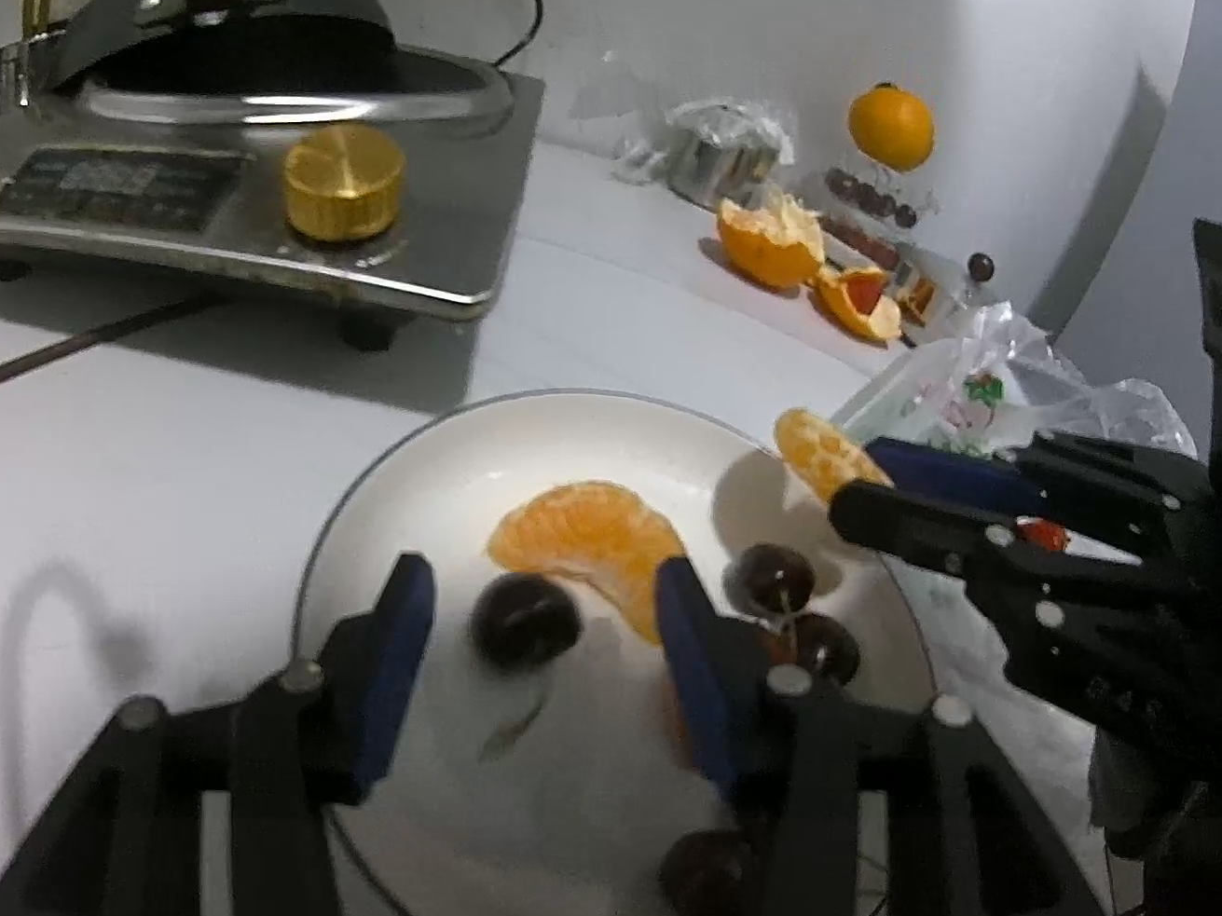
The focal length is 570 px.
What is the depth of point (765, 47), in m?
0.501
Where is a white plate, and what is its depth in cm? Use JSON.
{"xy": [451, 499], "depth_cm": 16.4}
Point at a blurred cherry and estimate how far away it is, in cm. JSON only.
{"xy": [526, 620], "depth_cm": 12.8}
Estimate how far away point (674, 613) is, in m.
0.104
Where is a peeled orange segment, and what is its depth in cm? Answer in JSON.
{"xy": [591, 545], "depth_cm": 15.9}
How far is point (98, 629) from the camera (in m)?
0.119
